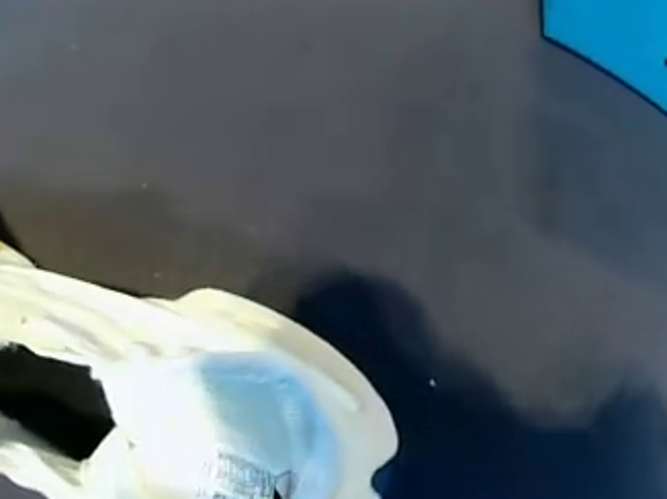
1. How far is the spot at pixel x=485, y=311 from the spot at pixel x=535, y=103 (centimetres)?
Around 13.7 cm.
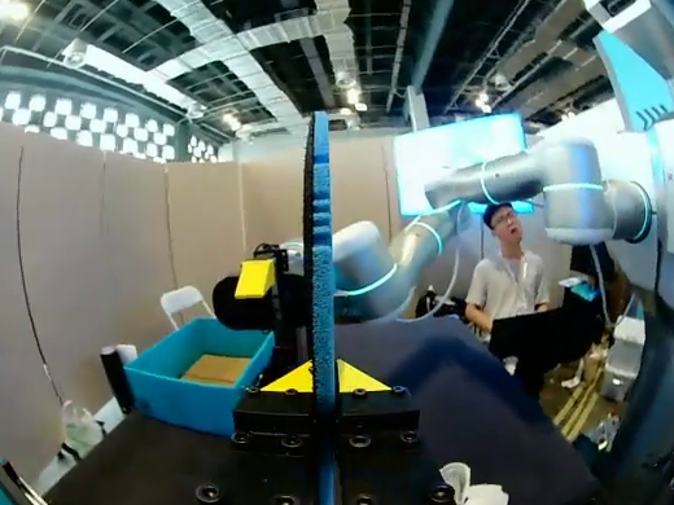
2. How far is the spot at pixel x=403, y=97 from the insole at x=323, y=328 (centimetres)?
Around 730.0 cm.
